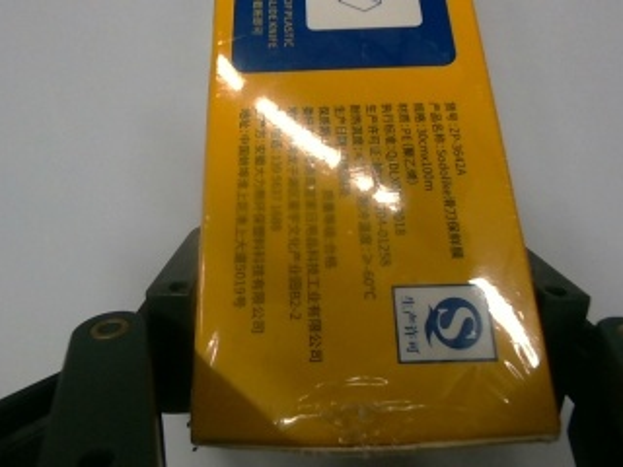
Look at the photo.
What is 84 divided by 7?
It is 12.

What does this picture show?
It shows a yellow-orange box of cling film with Chinese printing, held by a dark gripper against a pale grey background.

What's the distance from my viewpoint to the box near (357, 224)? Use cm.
From the viewpoint of this photo, the box near (357, 224) is 7.3 centimetres away.

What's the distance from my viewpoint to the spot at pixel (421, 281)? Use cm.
The camera is separated from the spot at pixel (421, 281) by 7.0 centimetres.

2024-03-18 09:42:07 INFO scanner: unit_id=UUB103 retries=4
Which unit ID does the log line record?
The unit ID recorded is UUB103.

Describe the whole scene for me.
A yellow-orange box wrapped in shiny clear film is held between two dark gripper fingers. It has lines of dark Chinese text, a blue panel at the top and a blue and white logo near the lower right. The background is a plain pale grey surface.

